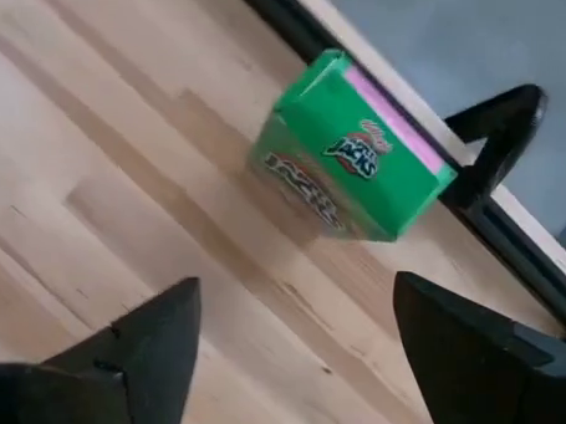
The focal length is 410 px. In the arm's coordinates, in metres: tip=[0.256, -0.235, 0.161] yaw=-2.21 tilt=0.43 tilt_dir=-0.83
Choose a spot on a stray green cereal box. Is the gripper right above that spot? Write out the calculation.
Stray green cereal box: pixel (350, 153)
Where the gripper would land: (258, 263)
Gap right in the picture ≈ 0.026 m
Gap up in the picture ≈ 0.048 m
Picture right, in the arm's axes = (cos(yaw), sin(yaw)) = (cos(-2.21), sin(-2.21)) = (-0.597, -0.803)
Picture up, in the arm's axes = (-sin(yaw), cos(yaw)) = (0.803, -0.597)
Move = gap right × picture right + gap up × picture up = 0.026 × (-0.597, -0.803) + 0.048 × (0.803, -0.597) = (0.023, -0.050) m
Goal = tip + move = (0.256, -0.235) + (0.023, -0.050) = (0.279, -0.285) m
Distance to move = √(0.023² + (-0.050)²) = 0.055 m
Lined up (within 0.02 m)? 0.055 ≥ 0.02, so no
